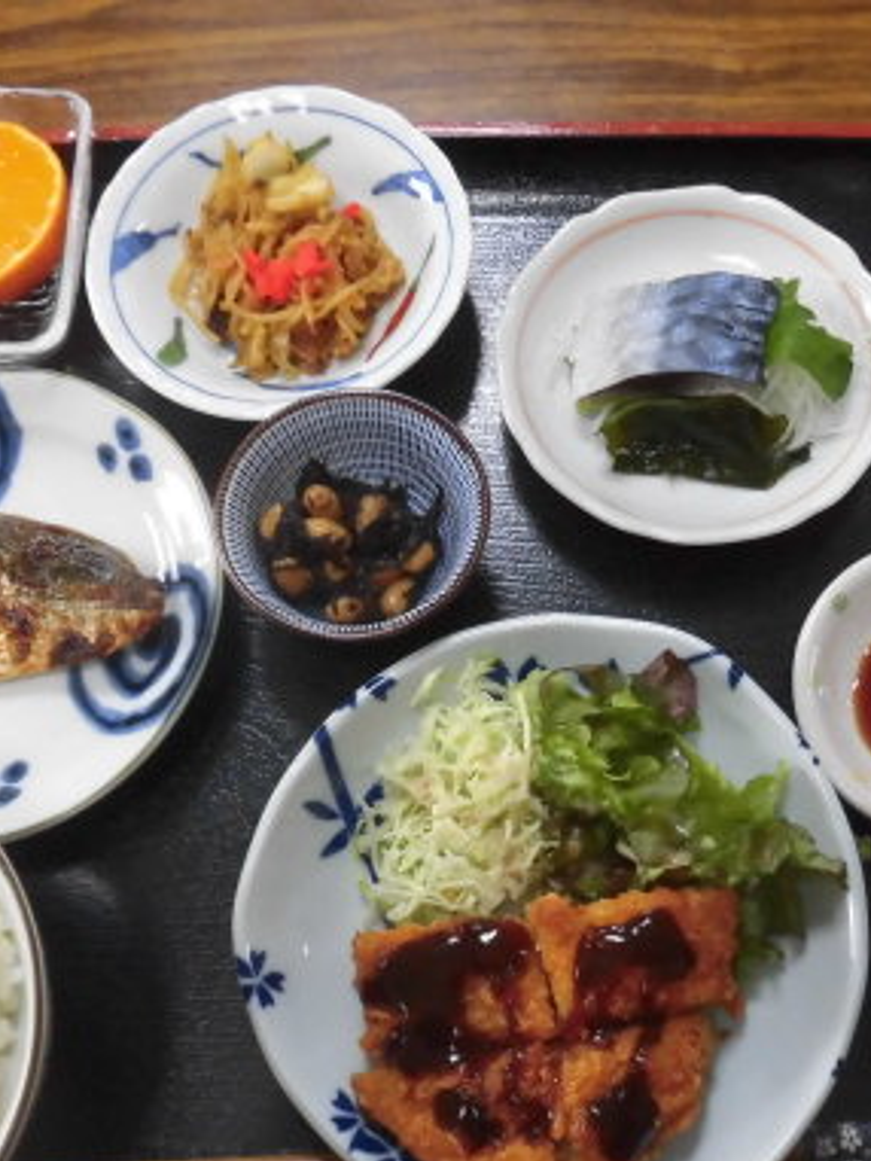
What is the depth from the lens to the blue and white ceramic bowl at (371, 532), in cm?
34.0
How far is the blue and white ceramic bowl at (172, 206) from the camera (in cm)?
36.7
